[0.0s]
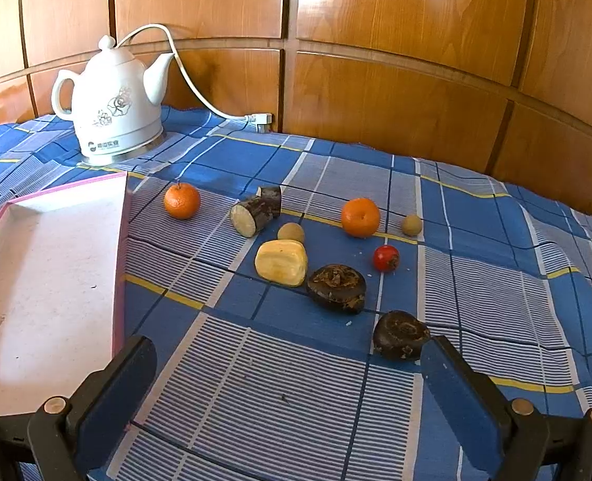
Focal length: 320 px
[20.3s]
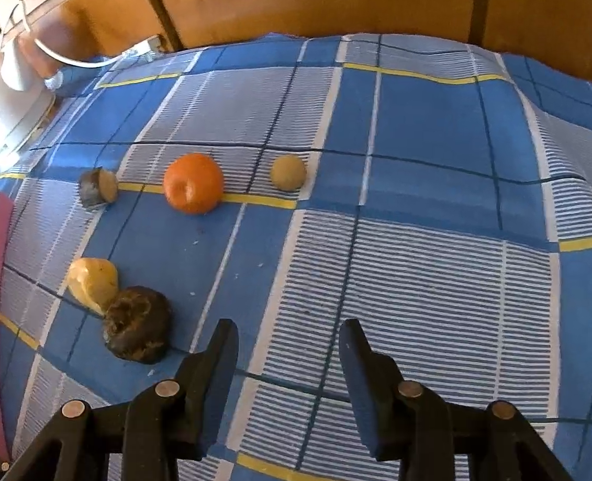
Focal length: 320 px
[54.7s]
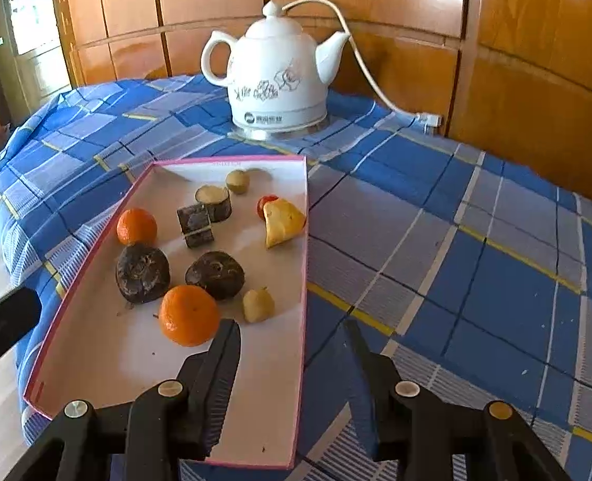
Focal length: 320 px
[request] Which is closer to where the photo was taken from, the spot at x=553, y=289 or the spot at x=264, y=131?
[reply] the spot at x=553, y=289
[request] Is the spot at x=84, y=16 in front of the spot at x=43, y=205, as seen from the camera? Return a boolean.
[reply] false
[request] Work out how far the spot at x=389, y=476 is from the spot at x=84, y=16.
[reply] 156.0 cm
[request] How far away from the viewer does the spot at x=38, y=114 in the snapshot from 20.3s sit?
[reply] 33.0 cm
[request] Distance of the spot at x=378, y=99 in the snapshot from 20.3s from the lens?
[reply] 24.2 cm
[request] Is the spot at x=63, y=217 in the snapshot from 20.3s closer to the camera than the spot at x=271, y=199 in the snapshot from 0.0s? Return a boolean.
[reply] true
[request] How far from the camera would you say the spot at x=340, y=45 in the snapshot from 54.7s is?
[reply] 38.2 cm
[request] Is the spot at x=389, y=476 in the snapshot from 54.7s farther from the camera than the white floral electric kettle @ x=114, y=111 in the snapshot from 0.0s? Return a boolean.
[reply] false
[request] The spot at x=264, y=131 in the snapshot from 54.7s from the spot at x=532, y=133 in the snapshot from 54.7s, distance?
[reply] 42.3 cm
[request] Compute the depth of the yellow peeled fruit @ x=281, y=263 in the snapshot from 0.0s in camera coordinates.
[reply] 27.4 cm
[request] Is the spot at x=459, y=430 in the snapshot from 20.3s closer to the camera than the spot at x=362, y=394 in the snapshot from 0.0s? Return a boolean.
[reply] true
